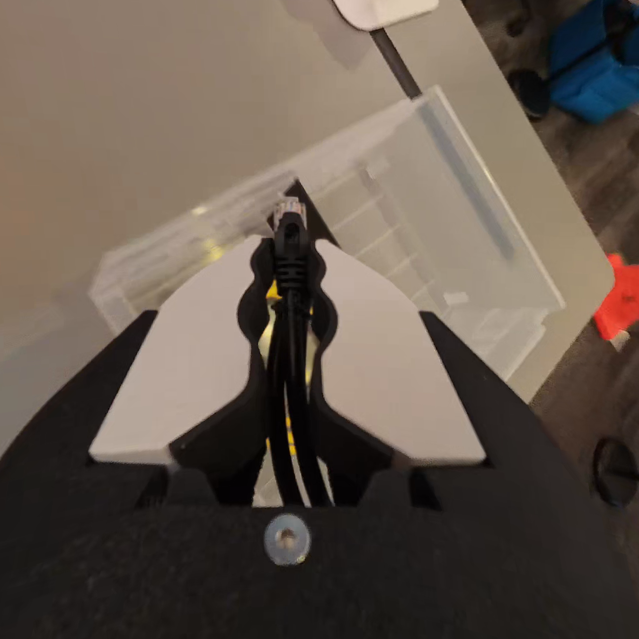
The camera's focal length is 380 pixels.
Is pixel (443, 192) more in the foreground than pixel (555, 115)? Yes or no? yes
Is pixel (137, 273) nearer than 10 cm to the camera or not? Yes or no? no
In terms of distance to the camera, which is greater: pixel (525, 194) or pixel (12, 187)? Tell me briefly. Of pixel (525, 194) and pixel (12, 187), the more distant from the viewpoint is pixel (525, 194).
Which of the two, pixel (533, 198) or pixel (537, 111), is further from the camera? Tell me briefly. When pixel (533, 198) and pixel (537, 111) are compared by camera distance, the farther is pixel (537, 111).
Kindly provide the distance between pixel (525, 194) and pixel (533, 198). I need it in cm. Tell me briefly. The vector from pixel (525, 194) to pixel (533, 198) has a length of 1.6 cm.
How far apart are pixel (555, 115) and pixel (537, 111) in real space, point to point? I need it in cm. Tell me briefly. In the real scene, pixel (555, 115) and pixel (537, 111) are separated by 18.9 cm, point to point.
